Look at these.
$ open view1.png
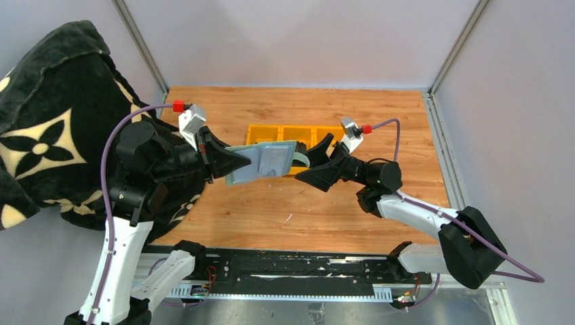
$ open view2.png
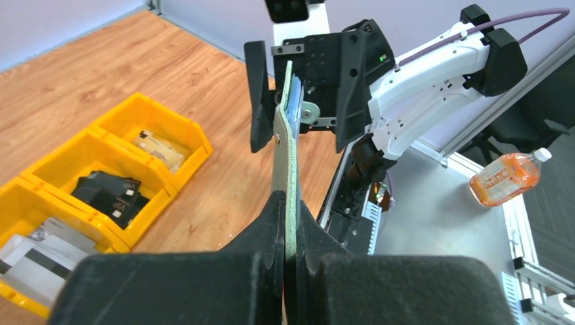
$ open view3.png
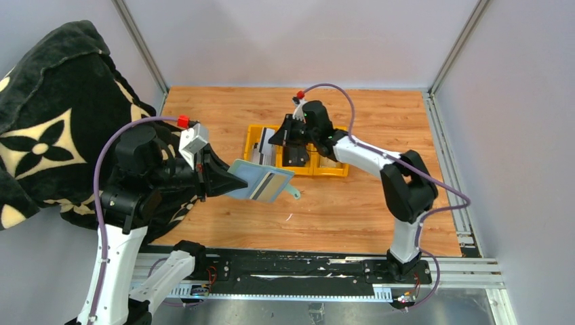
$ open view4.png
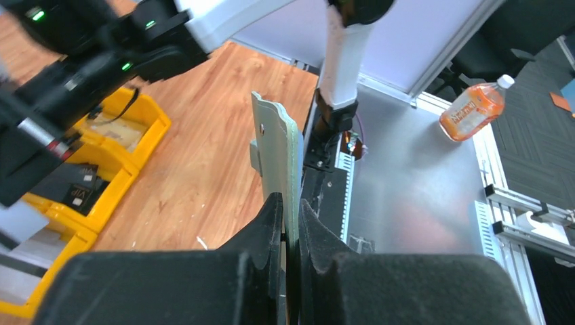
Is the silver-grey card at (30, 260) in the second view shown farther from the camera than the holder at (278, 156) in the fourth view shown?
Yes
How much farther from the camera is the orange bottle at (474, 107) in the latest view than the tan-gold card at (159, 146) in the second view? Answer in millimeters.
165 mm
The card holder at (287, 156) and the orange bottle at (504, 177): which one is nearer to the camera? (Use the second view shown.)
The card holder
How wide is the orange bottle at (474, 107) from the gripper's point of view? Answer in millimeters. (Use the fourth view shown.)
~104 mm
